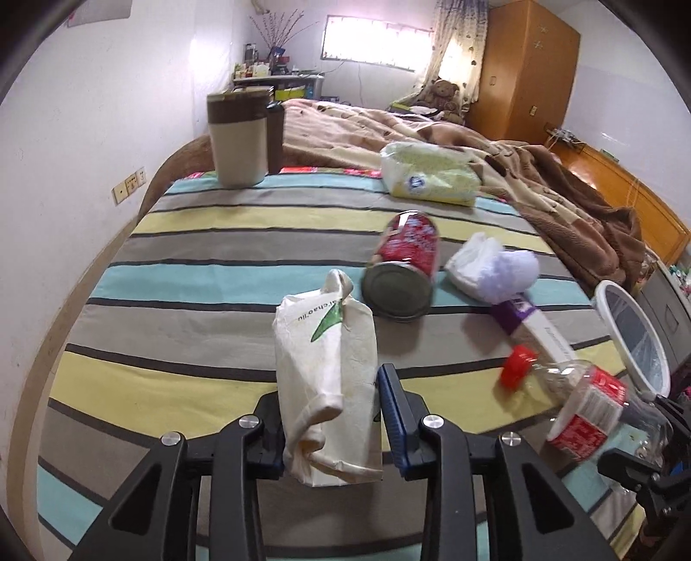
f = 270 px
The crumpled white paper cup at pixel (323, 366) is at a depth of 8.1 centimeters.
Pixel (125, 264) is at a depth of 19.5 centimeters.
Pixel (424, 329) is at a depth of 18.6 centimeters.
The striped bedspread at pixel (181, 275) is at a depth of 19.4 centimeters.
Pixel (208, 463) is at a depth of 6.2 centimeters.
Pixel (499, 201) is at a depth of 39.8 centimeters.
